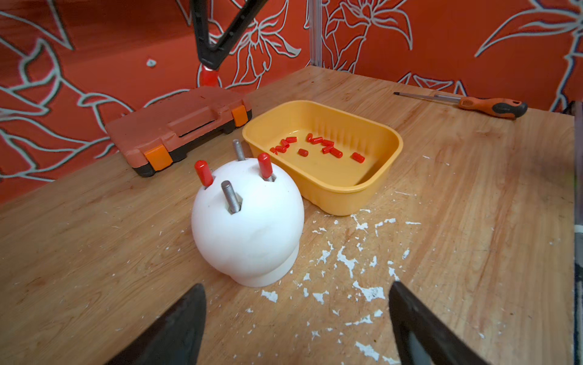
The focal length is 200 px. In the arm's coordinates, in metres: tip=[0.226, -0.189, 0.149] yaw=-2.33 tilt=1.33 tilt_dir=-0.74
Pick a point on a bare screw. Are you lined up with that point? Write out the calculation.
Bare screw: pixel (227, 188)
Spot straight below the gripper: (310, 359)
Error right in the picture ≈ -0.053 m
Error up in the picture ≈ 0.076 m
Picture right, in the arm's axes = (cos(yaw), sin(yaw)) = (cos(-2.33), sin(-2.33)) = (-0.688, -0.725)
Picture up, in the arm's axes = (-sin(yaw), cos(yaw)) = (0.725, -0.688)
Move = error right · picture right + error up · picture up = -0.053 · (-0.688, -0.725) + 0.076 · (0.725, -0.688) = (0.092, -0.014) m
Goal = tip + move = (0.226, -0.189) + (0.092, -0.014) = (0.318, -0.203) m
Length of the move = √(0.092² + (-0.014)²) = 0.093 m
Lined up (within 0.02 m)? 0.093 ≥ 0.02, so no
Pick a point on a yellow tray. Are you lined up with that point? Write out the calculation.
Yellow tray: pixel (335, 189)
Spot straight below the gripper: (310, 359)
Error right in the picture ≈ 0.040 m
Error up in the picture ≈ 0.133 m
Picture right, in the arm's axes = (cos(yaw), sin(yaw)) = (cos(-2.33), sin(-2.33)) = (-0.688, -0.725)
Picture up, in the arm's axes = (-sin(yaw), cos(yaw)) = (0.725, -0.688)
Move = error right · picture right + error up · picture up = 0.040 · (-0.688, -0.725) + 0.133 · (0.725, -0.688) = (0.069, -0.121) m
Goal = tip + move = (0.226, -0.189) + (0.069, -0.121) = (0.295, -0.310) m
Length of the move = √(0.069² + (-0.121)²) = 0.139 m
Lined up (within 0.02 m)? 0.139 ≥ 0.02, so no
